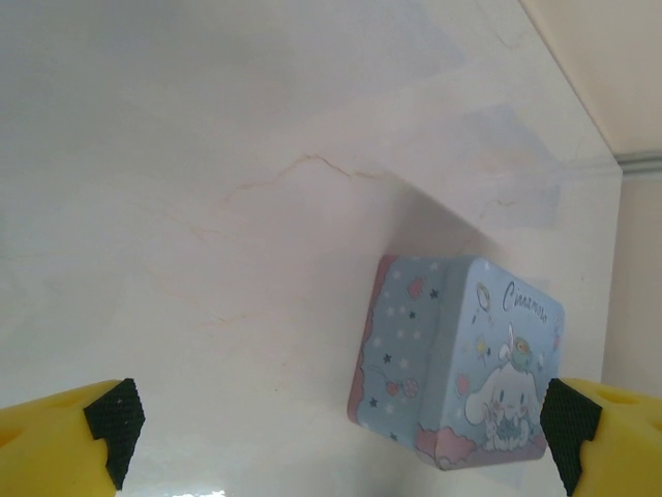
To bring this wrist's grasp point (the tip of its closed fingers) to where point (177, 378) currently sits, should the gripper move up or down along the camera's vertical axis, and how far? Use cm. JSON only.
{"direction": "down", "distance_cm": 3.2}

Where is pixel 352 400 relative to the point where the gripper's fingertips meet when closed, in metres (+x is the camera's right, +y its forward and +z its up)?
(0.012, 0.189, -0.072)

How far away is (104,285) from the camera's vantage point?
181mm

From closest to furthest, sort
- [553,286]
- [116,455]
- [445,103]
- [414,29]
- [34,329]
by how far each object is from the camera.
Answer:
[116,455], [34,329], [414,29], [445,103], [553,286]

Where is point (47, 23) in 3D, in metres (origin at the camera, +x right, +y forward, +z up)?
(-0.116, 0.165, 0.091)

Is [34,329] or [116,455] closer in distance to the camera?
[116,455]

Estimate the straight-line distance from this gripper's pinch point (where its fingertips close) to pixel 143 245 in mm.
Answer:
138

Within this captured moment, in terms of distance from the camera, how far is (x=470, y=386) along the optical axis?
0.249 metres

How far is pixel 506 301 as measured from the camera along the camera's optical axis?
0.278 meters

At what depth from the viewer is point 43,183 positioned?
16.5 centimetres

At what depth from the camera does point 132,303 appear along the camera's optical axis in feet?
0.619

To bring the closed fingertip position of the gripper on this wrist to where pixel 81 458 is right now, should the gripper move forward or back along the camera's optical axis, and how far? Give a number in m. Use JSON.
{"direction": "back", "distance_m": 0.019}

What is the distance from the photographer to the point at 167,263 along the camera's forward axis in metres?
0.199

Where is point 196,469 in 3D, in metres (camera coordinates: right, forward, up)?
(-0.071, 0.210, -0.117)

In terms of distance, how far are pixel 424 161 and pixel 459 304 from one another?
0.467ft

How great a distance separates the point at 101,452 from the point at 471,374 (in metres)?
0.217

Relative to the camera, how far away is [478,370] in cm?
25.5

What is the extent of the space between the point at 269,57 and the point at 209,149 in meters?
0.070

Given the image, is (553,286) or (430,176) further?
(553,286)

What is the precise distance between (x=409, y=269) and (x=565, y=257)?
1.284 ft

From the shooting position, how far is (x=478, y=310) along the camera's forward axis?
9.93 inches

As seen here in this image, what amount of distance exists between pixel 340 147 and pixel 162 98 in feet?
0.388

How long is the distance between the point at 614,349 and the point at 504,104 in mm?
544

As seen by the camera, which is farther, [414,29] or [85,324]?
[414,29]

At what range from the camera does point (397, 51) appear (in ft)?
1.028

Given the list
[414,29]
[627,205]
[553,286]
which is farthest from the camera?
[627,205]

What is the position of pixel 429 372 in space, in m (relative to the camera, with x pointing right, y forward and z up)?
(0.059, 0.243, -0.076)
